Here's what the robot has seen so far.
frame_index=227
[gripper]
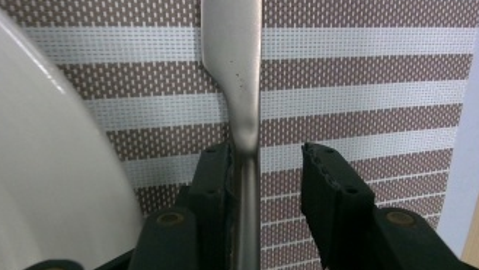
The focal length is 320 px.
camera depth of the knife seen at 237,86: 11 centimeters.
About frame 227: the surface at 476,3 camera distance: 14 centimeters.
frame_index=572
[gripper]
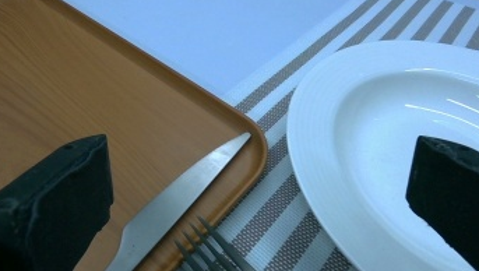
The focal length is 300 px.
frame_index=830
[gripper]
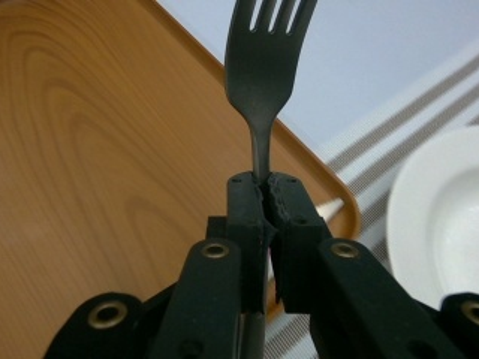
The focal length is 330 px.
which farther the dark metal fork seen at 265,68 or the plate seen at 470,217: The plate.
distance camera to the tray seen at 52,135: 24 centimeters.
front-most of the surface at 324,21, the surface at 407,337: The surface at 407,337.
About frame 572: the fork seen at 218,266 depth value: 16 centimeters.
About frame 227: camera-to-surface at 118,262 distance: 6 centimeters.
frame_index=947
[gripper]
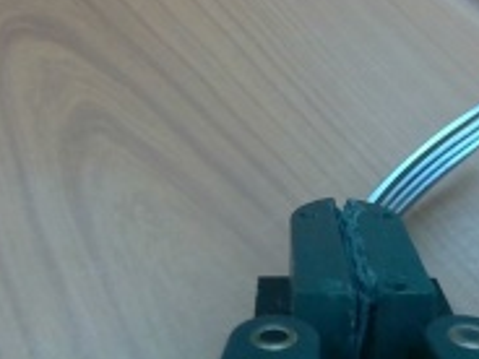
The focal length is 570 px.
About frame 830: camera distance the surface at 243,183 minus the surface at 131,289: -10 centimeters.
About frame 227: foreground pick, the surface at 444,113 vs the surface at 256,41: The surface at 256,41.
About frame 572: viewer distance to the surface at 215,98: 22 centimeters.
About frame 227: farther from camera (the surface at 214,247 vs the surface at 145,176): The surface at 145,176.
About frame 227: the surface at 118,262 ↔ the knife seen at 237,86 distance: 7 centimeters.
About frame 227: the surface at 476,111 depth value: 15 centimeters.
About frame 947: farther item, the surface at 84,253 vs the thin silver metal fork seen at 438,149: The surface at 84,253.
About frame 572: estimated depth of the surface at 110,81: 24 centimeters.
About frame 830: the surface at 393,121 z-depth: 28 centimeters.
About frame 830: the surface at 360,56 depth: 32 centimeters.
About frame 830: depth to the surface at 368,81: 30 centimeters.
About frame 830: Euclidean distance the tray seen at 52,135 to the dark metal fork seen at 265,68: 20 centimeters.
